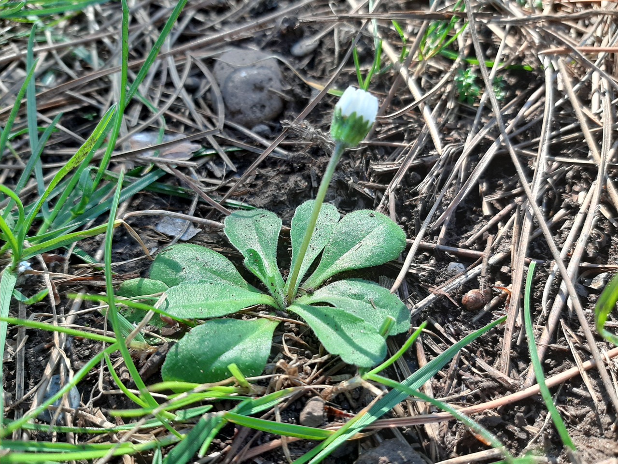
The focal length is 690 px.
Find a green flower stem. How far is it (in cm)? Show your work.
Location: (315, 217)
Edges: (287, 302), (340, 141)
Size in the image = sqrt((340 - 287)^2 + (302 - 141)^2) = 169 px
True size: about 4.4 cm
Distance from the camera = focal length * true size / size in the image = 690 * 4.4 / 169 = 18.0 cm
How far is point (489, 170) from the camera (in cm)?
22.7
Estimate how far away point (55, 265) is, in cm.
20.6
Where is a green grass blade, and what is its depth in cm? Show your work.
Location: (116, 320)
Edges: (119, 178), (175, 434)
Size in the image = sqrt((175 - 119)^2 + (434 - 178)^2) = 262 px
True size: about 6.1 cm
Distance from the camera = focal length * true size / size in the image = 690 * 6.1 / 262 = 16.1 cm
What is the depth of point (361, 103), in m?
0.174
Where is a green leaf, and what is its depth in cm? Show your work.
Location: (219, 351)
Edges: (161, 369), (273, 331)
Size in the image = sqrt((273 - 161)^2 + (369 - 331)^2) = 118 px
True size: about 3.0 cm
Distance from the camera = focal length * true size / size in the image = 690 * 3.0 / 118 = 17.5 cm
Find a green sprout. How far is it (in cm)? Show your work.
Location: (313, 302)
Edges: (162, 367), (380, 213)
Size in the image = sqrt((380 - 162)^2 + (367 - 213)^2) = 267 px
True size: about 7.3 cm
Distance from the camera = focal length * true size / size in the image = 690 * 7.3 / 267 = 18.9 cm
